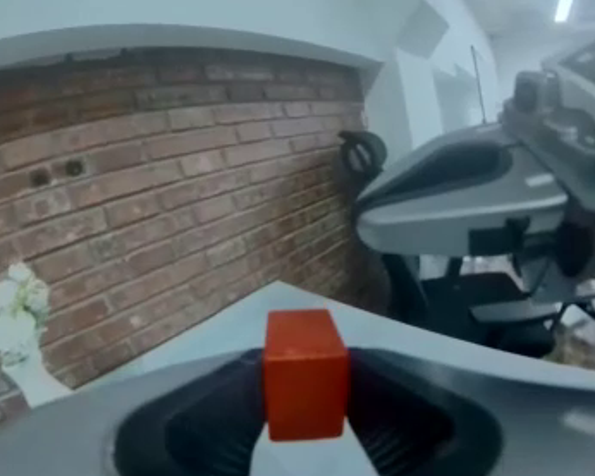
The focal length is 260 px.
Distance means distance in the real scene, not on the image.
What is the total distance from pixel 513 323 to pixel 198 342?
0.796 m

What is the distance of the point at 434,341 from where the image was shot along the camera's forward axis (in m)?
0.435

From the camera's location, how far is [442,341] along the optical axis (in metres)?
0.429

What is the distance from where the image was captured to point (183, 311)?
2.002 ft

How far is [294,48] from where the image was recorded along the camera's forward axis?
65.4 centimetres

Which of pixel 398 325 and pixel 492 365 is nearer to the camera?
pixel 492 365

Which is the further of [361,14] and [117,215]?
[361,14]

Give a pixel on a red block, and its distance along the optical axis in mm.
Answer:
(303, 375), 104 mm

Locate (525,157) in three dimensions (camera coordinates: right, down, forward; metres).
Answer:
(0.122, -0.041, 0.109)

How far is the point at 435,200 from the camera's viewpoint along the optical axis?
4.79 inches

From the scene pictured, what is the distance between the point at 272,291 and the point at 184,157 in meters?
0.434

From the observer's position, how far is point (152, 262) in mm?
550

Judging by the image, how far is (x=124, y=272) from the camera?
0.509m

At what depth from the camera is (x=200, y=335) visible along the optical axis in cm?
59.1

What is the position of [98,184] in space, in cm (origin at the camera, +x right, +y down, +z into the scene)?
(-41.5, -10.8, 45.5)

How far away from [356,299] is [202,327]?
71.7 cm

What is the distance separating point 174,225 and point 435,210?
585 mm

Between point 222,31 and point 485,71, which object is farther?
point 485,71
